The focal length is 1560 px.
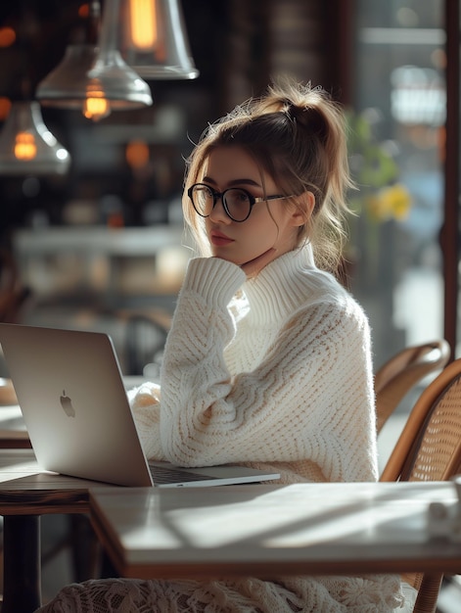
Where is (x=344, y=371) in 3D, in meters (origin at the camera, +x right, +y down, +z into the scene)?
(0.17, 0.10, 2.35)

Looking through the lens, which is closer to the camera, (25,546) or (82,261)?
(25,546)

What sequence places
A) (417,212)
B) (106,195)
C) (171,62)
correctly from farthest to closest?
1. (106,195)
2. (417,212)
3. (171,62)

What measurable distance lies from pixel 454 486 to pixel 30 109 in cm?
322

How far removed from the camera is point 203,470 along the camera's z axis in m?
2.31

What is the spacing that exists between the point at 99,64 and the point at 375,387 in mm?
1141

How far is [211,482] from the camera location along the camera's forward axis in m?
2.18

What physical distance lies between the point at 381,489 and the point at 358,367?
37 cm

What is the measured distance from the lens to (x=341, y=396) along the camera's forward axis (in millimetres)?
2367

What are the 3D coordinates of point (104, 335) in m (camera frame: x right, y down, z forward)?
(-0.16, 0.04, 2.02)

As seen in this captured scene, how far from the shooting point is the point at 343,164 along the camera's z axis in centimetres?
271

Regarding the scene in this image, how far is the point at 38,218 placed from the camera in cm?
1258

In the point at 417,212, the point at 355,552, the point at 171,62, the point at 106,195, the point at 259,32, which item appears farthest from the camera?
the point at 106,195

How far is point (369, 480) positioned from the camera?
2.39 metres

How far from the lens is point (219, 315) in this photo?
2458mm

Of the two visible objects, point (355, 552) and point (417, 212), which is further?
point (417, 212)

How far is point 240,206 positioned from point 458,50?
3643mm

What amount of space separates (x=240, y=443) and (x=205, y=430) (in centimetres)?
6

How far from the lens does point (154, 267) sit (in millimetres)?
12337

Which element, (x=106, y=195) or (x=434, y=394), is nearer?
(x=434, y=394)

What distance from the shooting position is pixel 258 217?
2.52 m

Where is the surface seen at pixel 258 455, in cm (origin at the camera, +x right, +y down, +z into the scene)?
(4, 22, 233)

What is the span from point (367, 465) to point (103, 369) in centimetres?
52
